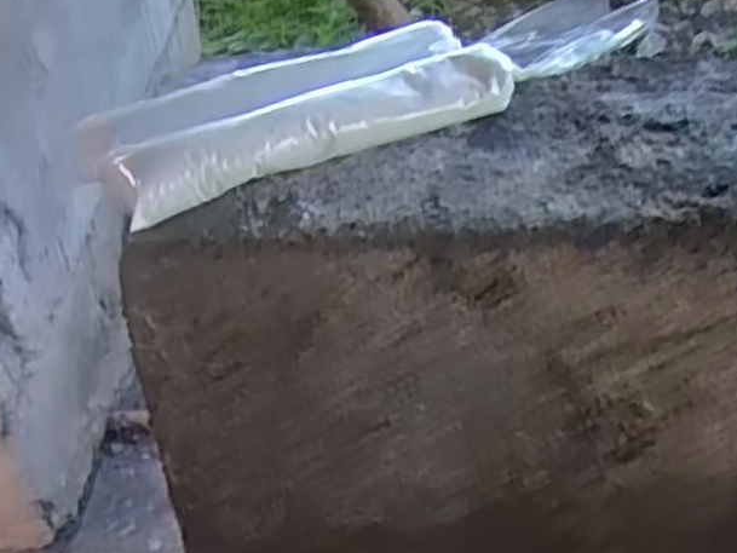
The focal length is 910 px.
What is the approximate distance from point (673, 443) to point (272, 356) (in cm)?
15.8

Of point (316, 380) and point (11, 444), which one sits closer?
point (316, 380)

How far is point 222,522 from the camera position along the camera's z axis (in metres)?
0.373

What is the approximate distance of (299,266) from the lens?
0.284m

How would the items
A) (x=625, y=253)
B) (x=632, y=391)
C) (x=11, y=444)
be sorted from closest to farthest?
(x=625, y=253) < (x=632, y=391) < (x=11, y=444)

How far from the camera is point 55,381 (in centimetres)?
153.7

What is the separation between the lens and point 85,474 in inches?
65.35

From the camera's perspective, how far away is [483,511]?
0.370m

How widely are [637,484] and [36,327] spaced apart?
1.271 m

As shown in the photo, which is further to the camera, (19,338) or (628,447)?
(19,338)

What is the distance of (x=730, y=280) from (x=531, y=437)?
92 millimetres

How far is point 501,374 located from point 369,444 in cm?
5.7

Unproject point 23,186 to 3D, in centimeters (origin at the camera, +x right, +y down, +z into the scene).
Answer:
(-53.5, -13.9, 140.0)

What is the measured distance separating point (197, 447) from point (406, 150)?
135mm

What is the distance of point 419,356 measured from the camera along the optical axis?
30.8 cm

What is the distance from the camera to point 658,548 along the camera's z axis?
15.79 inches

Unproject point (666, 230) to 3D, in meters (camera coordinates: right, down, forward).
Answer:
(0.093, -0.014, 0.285)

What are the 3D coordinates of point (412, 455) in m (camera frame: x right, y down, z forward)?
(0.016, 0.067, 0.345)

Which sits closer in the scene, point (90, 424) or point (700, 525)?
point (700, 525)

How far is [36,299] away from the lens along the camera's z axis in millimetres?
1467

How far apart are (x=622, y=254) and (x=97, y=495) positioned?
5.178 ft

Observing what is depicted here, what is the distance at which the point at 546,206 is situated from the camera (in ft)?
0.939

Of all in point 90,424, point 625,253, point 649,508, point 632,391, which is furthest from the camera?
point 90,424
